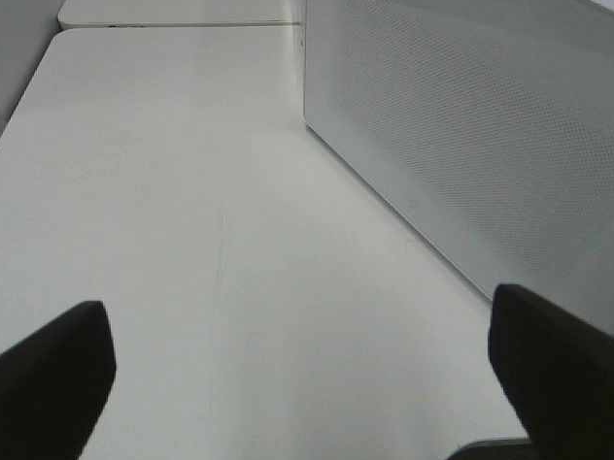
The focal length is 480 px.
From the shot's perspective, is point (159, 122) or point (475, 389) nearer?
point (475, 389)

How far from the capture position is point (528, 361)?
10.7 centimetres

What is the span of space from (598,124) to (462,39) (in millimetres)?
100

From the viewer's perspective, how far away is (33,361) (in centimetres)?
9.0

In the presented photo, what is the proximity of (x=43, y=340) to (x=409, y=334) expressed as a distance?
0.32 metres

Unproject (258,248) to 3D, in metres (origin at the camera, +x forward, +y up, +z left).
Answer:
(0.432, -0.017, 0.043)

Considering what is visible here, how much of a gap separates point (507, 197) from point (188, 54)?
18.45 inches

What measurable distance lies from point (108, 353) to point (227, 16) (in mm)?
669

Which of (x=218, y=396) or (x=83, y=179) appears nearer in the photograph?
(x=218, y=396)

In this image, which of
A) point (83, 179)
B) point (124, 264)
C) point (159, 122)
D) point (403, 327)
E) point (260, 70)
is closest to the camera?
point (403, 327)

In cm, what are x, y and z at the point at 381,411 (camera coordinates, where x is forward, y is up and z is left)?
(34.4, -12.7, -5.2)

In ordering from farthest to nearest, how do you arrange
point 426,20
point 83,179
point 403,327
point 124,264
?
point 83,179, point 124,264, point 403,327, point 426,20

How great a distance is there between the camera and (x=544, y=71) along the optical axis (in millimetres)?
268

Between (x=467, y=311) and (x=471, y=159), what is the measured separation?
126 millimetres

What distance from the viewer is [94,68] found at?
2.002 feet

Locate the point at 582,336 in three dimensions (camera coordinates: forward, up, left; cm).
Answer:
(9.3, -2.0, -5.2)

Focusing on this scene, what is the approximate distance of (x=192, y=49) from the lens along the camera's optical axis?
0.64 metres

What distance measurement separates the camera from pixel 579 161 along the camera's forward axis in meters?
0.27

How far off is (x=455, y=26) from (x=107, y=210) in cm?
34.4

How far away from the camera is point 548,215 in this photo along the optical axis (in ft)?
1.01

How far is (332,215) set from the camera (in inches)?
17.95

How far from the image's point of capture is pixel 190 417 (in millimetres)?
341

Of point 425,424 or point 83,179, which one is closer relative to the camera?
point 425,424
